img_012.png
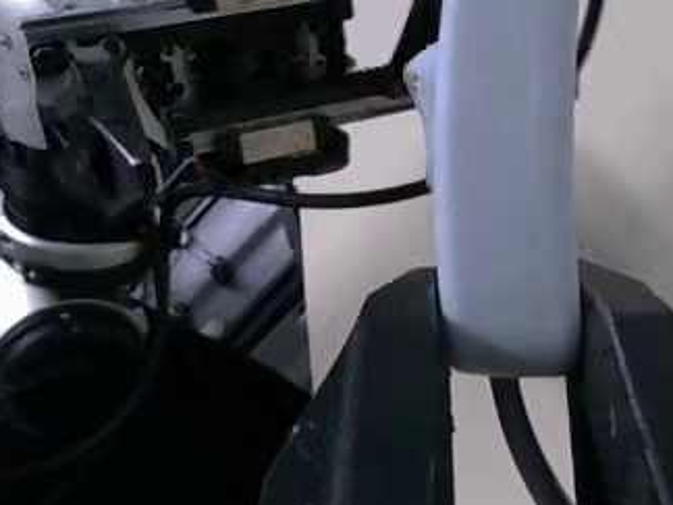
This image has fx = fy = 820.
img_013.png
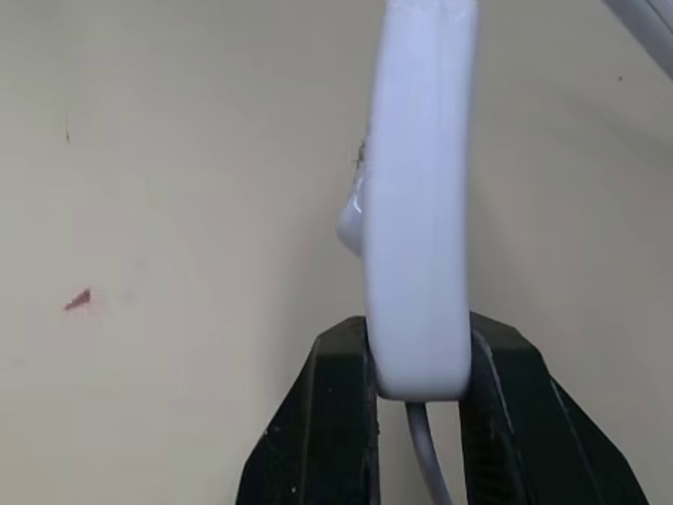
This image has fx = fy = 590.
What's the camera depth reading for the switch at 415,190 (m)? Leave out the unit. 0.079
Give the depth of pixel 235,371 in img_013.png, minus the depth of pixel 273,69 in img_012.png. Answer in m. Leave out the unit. -0.069
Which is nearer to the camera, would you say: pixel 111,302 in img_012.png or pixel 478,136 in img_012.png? pixel 478,136 in img_012.png
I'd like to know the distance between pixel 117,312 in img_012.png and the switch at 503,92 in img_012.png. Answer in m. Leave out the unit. 0.326
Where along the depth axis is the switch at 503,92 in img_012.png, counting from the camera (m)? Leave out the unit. 0.081
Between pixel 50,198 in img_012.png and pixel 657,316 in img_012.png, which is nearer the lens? pixel 657,316 in img_012.png
